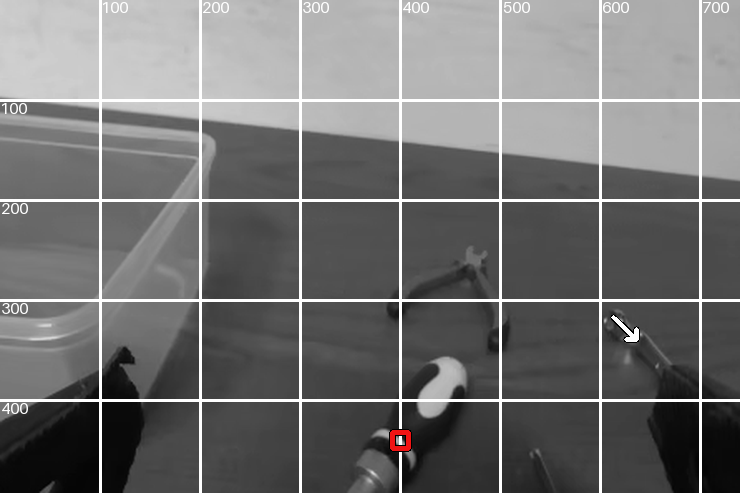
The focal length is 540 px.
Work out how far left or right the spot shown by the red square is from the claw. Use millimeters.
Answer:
Right: 4 millimetres
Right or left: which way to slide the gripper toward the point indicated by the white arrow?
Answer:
Right
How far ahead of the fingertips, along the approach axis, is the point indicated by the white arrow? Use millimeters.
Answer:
227 millimetres
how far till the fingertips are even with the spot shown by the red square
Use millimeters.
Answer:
119 millimetres
